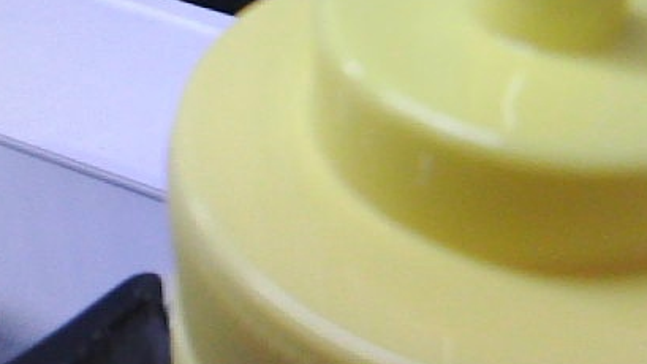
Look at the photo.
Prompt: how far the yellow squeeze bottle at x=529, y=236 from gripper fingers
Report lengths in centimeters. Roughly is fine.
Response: The yellow squeeze bottle at x=529, y=236 sits 7 cm from the gripper's fingertips.

